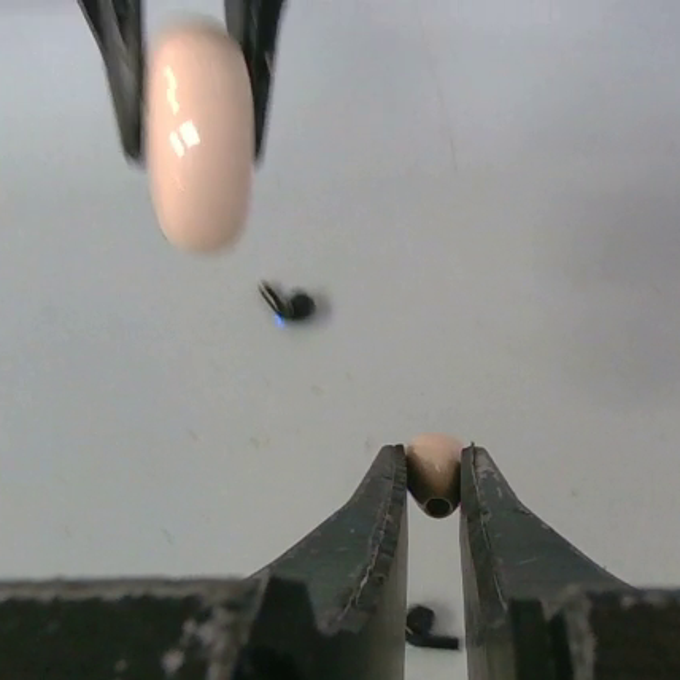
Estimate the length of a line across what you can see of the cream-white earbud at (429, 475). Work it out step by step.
True size ≈ 1.7 cm
Edges: (425, 513), (435, 432)
Apparent size = sqrt((435 - 425)^2 + (513 - 432)^2) = 82 px
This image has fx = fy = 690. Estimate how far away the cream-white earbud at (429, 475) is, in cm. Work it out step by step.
Depth = focal length * true size / apparent size = 690 * 1.7 / 82 = 14.3 cm
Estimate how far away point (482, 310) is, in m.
0.371
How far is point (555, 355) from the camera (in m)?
0.370
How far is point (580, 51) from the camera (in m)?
0.439
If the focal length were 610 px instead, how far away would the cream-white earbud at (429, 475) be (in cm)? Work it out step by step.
Depth = focal length * true size / apparent size = 610 * 1.7 / 82 = 12.6 cm
